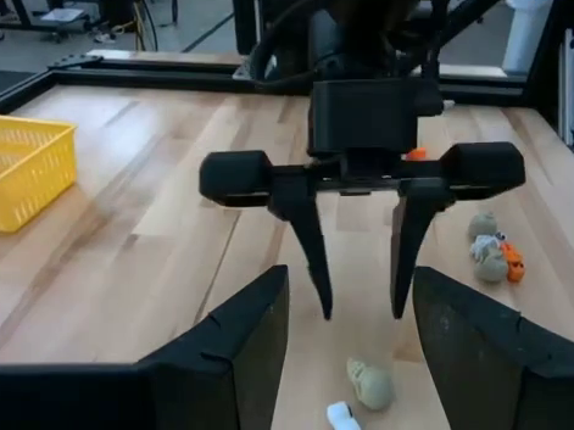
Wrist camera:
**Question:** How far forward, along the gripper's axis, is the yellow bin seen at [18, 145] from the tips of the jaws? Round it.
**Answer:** Only counting the approach direction, the yellow bin seen at [18, 145] is forward of the fingertip plane by 30 cm.

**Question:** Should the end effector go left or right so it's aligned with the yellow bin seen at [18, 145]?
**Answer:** The yellow bin seen at [18, 145] is positioned to the gripper's left.

